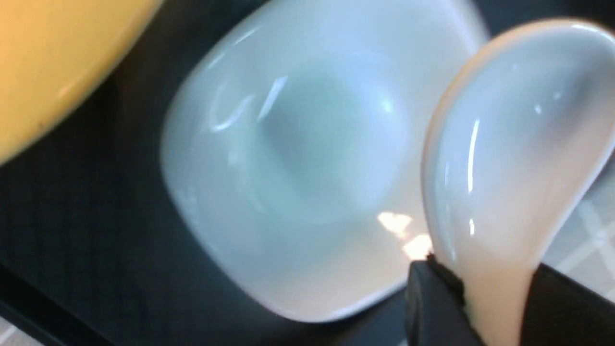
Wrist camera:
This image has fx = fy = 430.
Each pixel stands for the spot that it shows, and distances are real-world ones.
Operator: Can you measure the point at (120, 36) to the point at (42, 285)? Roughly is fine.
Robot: 0.14 meters
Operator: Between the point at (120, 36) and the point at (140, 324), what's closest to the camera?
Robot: the point at (120, 36)
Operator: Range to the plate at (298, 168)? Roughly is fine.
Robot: 0.19 meters
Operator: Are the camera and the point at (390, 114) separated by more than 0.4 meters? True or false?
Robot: false
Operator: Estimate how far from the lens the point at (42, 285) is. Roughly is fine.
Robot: 0.19 meters
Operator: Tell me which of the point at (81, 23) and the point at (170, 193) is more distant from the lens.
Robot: the point at (170, 193)
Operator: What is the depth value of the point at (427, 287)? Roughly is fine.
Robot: 0.09 meters
